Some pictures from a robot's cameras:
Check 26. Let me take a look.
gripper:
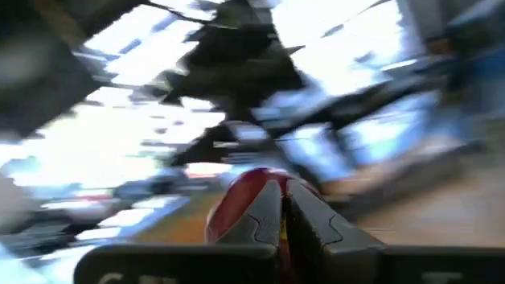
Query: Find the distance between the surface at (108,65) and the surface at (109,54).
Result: 0.11 m.
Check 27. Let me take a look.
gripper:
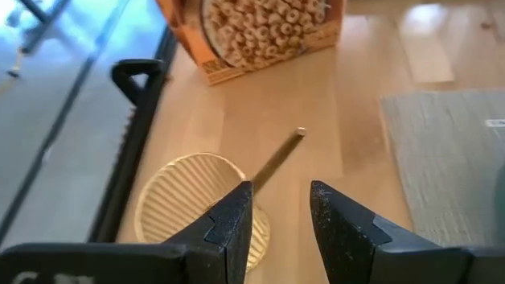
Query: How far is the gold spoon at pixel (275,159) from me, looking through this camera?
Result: 0.29 m.
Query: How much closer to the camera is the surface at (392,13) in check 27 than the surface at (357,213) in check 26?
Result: 0.22 m.
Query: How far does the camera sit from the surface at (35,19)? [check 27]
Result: 2.39 m.
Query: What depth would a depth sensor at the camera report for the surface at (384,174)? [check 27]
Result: 0.26 m.
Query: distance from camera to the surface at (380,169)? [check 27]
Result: 0.27 m.
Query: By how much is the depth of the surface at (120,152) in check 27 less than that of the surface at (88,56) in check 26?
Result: 2.35 m.
